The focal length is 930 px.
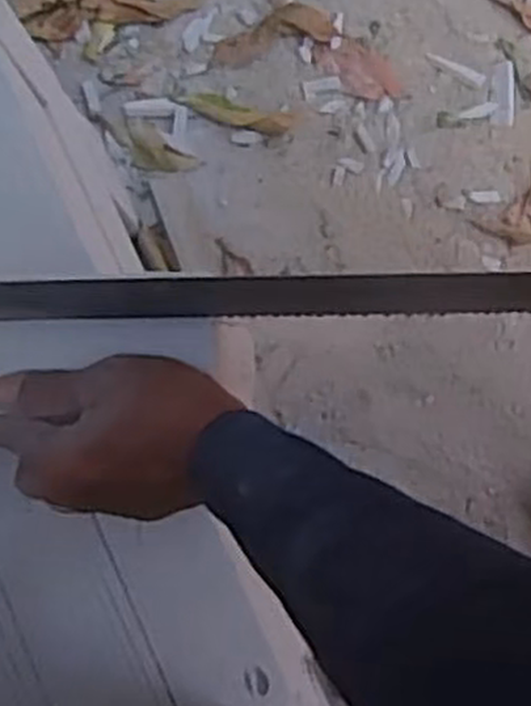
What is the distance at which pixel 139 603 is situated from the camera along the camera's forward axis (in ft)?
2.19

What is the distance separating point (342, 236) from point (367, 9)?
14.35 inches

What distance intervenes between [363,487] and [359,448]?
866 millimetres

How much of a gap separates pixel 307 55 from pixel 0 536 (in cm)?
92.4

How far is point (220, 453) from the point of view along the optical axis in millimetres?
435

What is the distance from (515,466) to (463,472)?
72mm

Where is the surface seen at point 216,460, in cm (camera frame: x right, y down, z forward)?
(-2.1, 4.9, 43.7)

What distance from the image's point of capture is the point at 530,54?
4.531ft

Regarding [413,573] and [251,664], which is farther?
[251,664]

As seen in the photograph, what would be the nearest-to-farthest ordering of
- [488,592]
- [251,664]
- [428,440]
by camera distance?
[488,592], [251,664], [428,440]

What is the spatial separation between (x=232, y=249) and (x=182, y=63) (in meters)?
0.30

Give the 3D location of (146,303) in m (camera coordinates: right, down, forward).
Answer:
(-0.062, -0.027, 0.502)

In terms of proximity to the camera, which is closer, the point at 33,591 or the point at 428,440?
the point at 33,591

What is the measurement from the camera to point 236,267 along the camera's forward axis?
1299 millimetres

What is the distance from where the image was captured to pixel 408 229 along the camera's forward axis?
51.92 inches

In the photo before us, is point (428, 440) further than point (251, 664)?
Yes

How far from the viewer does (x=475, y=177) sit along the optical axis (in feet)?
4.34

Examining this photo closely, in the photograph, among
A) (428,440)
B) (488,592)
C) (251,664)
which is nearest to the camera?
(488,592)

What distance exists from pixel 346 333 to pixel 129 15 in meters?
0.59

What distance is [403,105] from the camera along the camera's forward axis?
1347 mm

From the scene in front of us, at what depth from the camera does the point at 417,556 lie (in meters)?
0.35

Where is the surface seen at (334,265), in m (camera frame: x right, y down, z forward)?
(0.100, -0.124, 1.296)

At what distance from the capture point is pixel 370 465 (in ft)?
4.12
